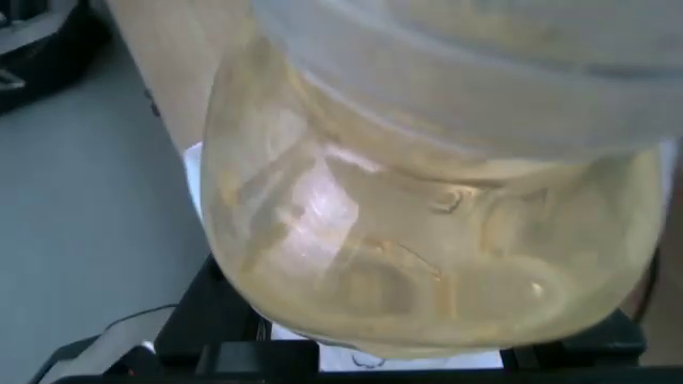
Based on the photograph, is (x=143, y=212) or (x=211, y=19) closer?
(x=211, y=19)

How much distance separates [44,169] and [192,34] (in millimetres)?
1005

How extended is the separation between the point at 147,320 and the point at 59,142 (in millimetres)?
778

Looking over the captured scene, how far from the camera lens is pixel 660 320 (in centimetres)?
32.8

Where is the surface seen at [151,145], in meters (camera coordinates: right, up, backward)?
(-0.624, 0.148, -1.146)

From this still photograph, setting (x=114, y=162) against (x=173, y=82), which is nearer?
(x=173, y=82)

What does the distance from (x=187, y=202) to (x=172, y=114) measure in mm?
725

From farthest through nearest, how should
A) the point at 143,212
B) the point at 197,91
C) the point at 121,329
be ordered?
the point at 143,212
the point at 121,329
the point at 197,91

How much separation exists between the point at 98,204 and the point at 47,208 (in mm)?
159

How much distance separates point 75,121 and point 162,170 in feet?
1.300

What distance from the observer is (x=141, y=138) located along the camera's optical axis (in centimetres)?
115.8

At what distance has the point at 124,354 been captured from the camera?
70.7 centimetres

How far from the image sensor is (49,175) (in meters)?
1.109

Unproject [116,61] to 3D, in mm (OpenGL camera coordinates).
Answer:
(-836, 484, -1296)

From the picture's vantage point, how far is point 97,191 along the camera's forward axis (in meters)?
1.079

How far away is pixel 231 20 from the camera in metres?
0.485

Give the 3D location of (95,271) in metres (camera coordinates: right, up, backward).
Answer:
(-0.701, -0.233, -0.991)

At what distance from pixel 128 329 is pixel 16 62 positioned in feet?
3.147

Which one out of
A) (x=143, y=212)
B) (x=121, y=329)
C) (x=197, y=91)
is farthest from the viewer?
(x=143, y=212)

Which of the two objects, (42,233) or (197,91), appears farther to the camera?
(42,233)

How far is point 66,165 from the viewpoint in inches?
44.06

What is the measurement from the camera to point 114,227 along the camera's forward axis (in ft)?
3.390

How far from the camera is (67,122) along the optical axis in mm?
1191
